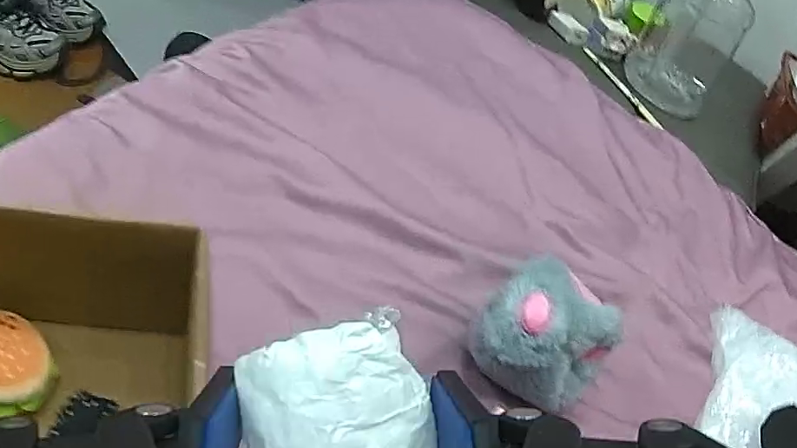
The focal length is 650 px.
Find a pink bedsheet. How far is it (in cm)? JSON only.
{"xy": [378, 147], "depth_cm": 47.1}
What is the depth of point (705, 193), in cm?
53.8
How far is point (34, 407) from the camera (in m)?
0.271
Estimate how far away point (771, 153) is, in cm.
71.4
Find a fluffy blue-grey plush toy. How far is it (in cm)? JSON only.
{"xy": [543, 334], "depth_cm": 31.8}
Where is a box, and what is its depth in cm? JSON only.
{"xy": [113, 295], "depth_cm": 29.8}
